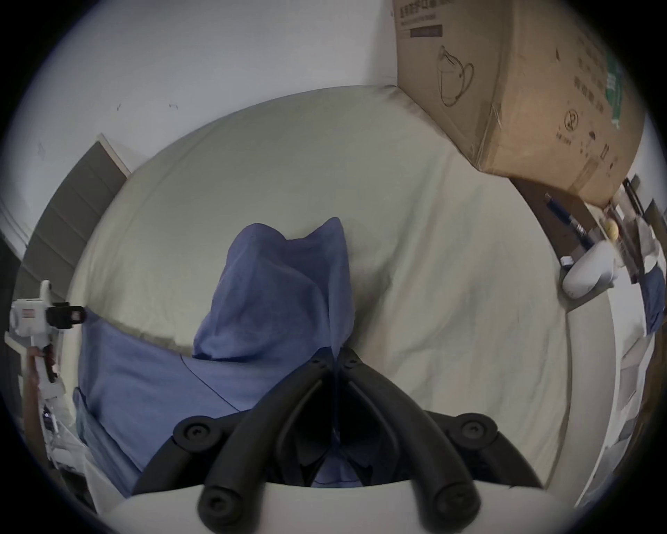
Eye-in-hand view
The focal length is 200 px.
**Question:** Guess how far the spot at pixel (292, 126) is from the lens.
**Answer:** Roughly 0.339 meters from the viewpoint.

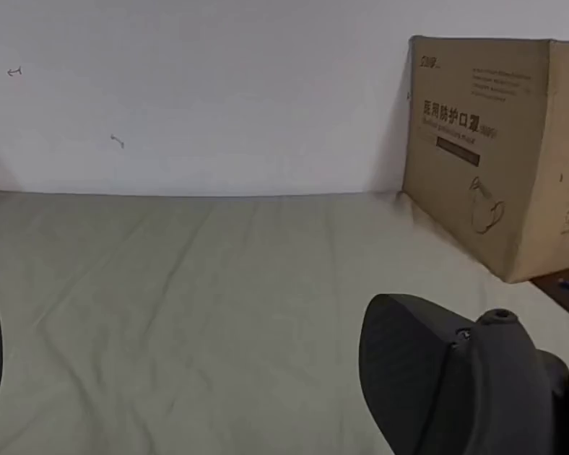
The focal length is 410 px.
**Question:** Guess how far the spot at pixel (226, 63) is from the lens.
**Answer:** Roughly 1.114 meters from the viewpoint.

